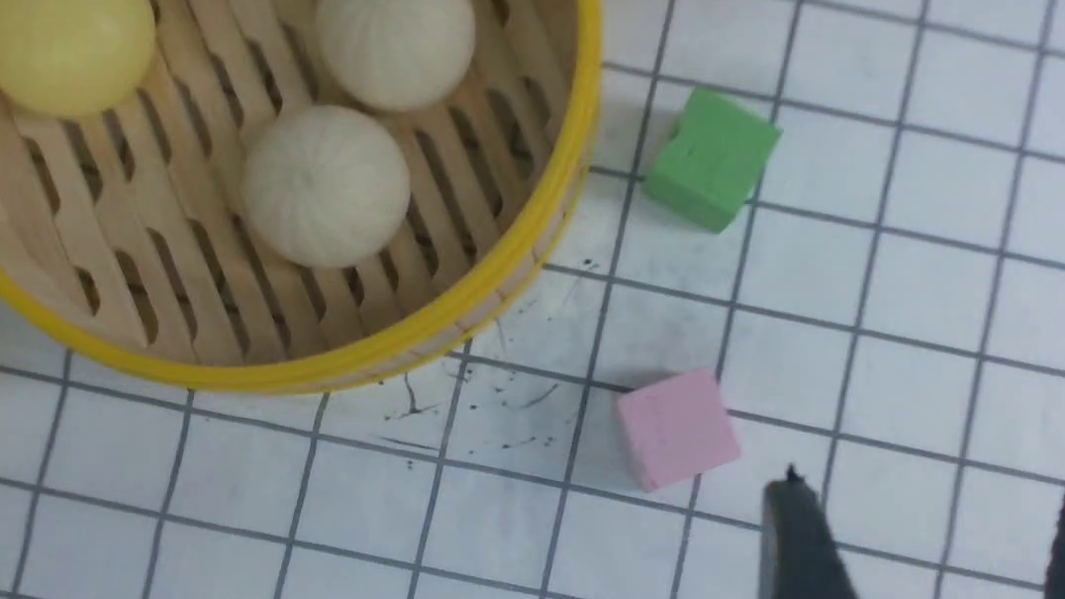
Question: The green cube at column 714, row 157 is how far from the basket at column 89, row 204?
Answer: 21.8 cm

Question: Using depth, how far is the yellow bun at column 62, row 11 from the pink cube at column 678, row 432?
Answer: 23.9 cm

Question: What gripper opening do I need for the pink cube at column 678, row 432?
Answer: 3.5 cm

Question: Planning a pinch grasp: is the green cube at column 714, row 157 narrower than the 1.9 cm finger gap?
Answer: no

